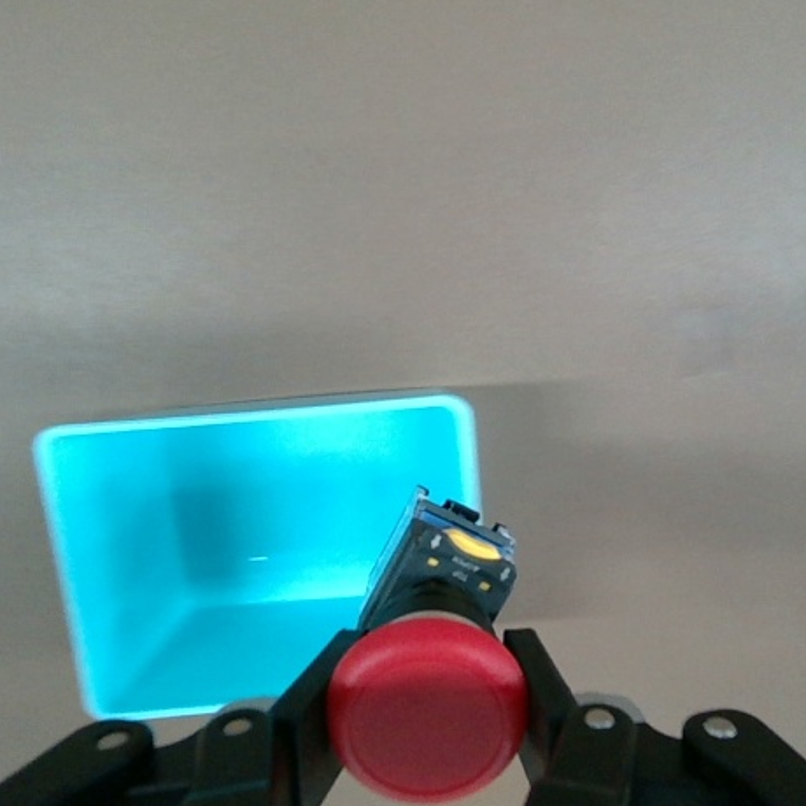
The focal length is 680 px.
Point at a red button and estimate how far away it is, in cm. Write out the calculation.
Location: (426, 696)
Endpoints: (328, 710), (526, 710)
Apparent size = 526 - 328 = 198 px
Actual size: about 3.7 cm
Distance = focal length * actual size / apparent size = 680 * 3.7 / 198 = 12.7 cm
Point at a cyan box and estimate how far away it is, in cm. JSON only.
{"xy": [219, 535], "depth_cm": 30.0}
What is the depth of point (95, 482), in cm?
24.8
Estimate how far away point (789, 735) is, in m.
0.327
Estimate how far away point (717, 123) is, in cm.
27.6
